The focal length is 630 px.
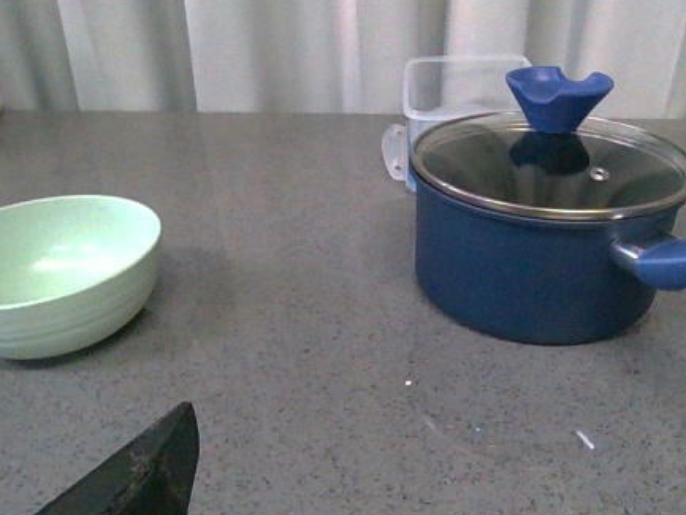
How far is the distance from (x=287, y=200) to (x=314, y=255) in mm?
106

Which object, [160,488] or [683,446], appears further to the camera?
[683,446]

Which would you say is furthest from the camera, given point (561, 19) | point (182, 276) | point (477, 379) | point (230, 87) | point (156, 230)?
point (230, 87)

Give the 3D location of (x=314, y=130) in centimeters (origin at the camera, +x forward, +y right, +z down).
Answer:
(71.8, -3.1, -14.2)

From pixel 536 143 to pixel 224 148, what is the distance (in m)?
0.397

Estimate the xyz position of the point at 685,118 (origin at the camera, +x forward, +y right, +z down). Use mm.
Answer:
(750, 422, -173)

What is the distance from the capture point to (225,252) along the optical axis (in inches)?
18.97

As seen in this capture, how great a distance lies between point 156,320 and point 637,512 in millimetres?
292

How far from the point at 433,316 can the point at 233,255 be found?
0.164m

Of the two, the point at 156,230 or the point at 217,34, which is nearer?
the point at 156,230

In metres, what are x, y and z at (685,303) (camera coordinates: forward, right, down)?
(0.393, 0.223, 0.030)

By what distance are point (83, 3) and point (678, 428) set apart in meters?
0.752

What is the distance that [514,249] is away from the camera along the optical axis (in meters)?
0.334

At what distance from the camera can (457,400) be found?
12.86 inches

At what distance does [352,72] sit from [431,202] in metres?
0.439

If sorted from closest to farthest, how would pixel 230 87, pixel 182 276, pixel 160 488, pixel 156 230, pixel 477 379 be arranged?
pixel 160 488 → pixel 477 379 → pixel 156 230 → pixel 182 276 → pixel 230 87

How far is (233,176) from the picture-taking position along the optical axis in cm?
61.4

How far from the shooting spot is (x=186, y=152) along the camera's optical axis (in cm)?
67.8

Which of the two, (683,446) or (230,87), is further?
(230,87)

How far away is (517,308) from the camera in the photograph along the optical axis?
13.89 inches

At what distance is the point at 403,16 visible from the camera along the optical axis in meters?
0.718

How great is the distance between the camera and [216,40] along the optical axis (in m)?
0.758

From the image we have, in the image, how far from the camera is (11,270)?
0.422 metres
